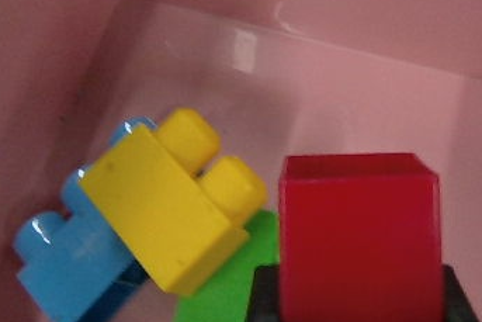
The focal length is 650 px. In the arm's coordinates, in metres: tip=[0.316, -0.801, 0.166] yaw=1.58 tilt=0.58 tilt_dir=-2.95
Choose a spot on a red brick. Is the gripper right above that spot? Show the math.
Red brick: pixel (357, 258)
Where the gripper would land: (353, 304)
Offset right in the picture ≈ 0.003 m
Offset up in the picture ≈ 0.004 m
Picture right, in the arm's axes = (cos(yaw), sin(yaw)) = (cos(1.58), sin(1.58)) = (-0.009, 1.000)
Picture up, in the arm's axes = (-sin(yaw), cos(yaw)) = (-1.000, -0.009)
Move = offset right × picture right + offset up × picture up = 0.003 × (-0.009, 1.000) + 0.004 × (-1.000, -0.009) = (-0.004, 0.003) m
New position = tip + move = (0.316, -0.801) + (-0.004, 0.003) = (0.312, -0.798) m
Distance to move = √((-0.004)² + 0.003²) = 0.005 m
Lined up (within 0.02 m)? 0.005 < 0.02, so yes
